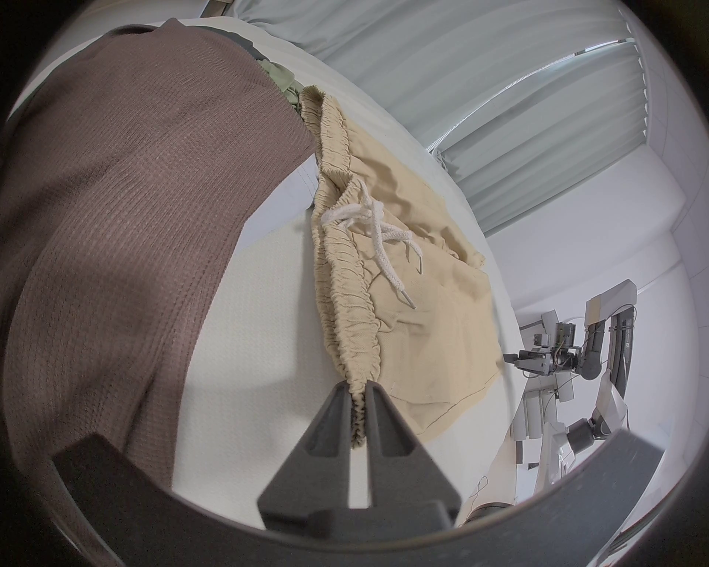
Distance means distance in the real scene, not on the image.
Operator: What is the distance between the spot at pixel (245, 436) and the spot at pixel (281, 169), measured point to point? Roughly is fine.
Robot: Estimated: 15 cm.
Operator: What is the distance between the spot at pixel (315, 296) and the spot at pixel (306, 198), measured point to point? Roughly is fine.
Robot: Estimated: 8 cm.
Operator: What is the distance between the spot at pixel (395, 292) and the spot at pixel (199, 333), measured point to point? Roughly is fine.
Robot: Estimated: 13 cm.
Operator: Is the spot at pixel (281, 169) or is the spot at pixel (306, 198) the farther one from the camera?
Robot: I'd go with the spot at pixel (306, 198).
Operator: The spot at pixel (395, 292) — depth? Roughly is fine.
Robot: Depth: 14 cm.
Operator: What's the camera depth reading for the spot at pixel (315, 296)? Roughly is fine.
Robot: Looks like 12 cm.
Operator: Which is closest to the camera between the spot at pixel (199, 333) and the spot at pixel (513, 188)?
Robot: The closer one is the spot at pixel (199, 333).
